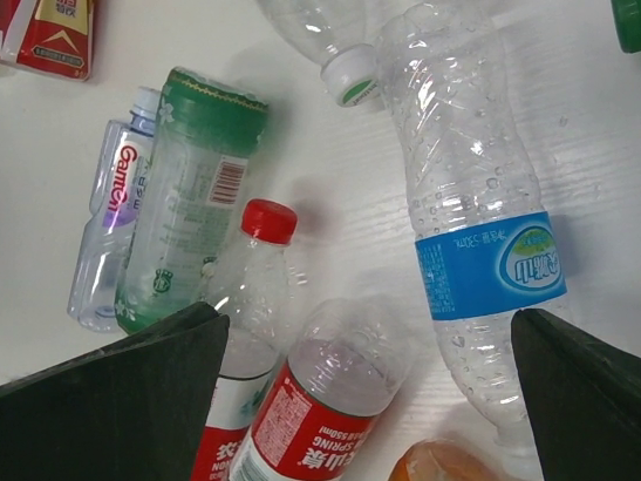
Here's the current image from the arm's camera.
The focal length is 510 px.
Input: With x increasing rightward, is the step dx from the green-capped bottle at (211, 116) to the image centre positive?
a. no
b. yes
Output: b. yes
Input: With y measured upward from the image's bottom edge, which of the red cap at (270, 221) or the green-capped bottle at (211, 116) comes first when sorting by y ascending?
a. the red cap
b. the green-capped bottle
Output: a. the red cap
